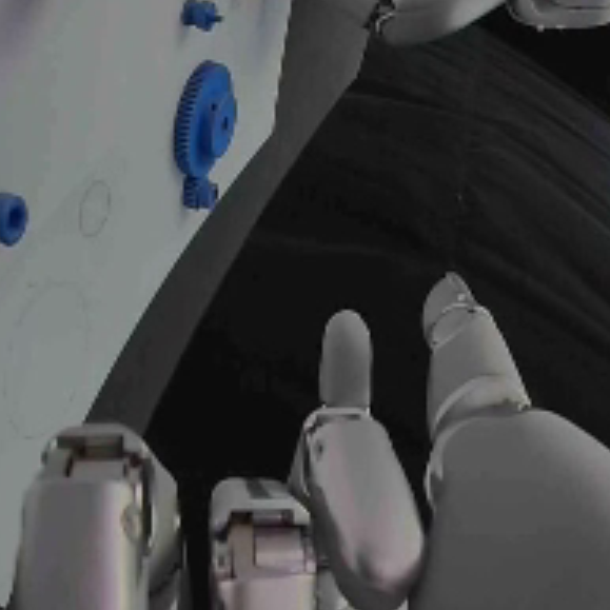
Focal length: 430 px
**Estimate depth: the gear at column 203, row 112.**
266 millimetres

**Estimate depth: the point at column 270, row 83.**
386 millimetres

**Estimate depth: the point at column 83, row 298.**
220 millimetres

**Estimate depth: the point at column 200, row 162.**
283 millimetres

